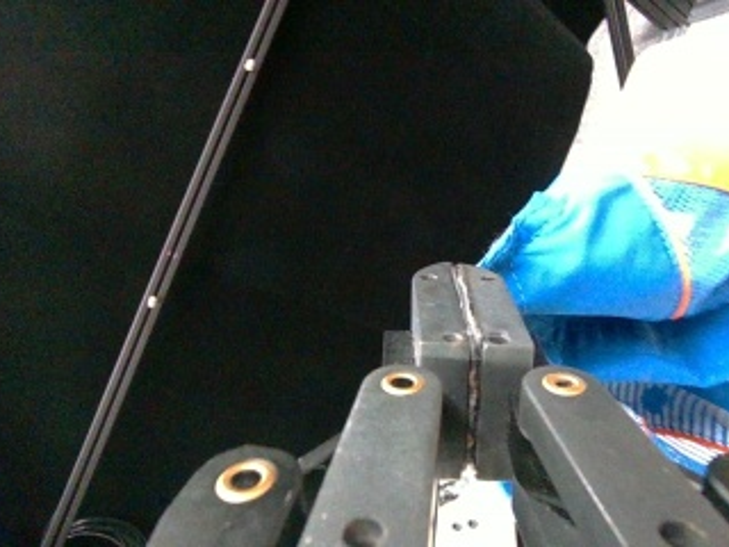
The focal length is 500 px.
The z-distance from the camera to the surface at (454,94) is 1215 mm.
The distance separating the surface at (55,420) and the surface at (137,190) is roughly 513 mm.
The range from the camera to the surface at (611,78) is 1356 mm.
Comparing the surface at (137,190) with the surface at (281,354), the object at greater depth is the surface at (281,354).
The surface at (292,115) is at a depth of 1104 mm.
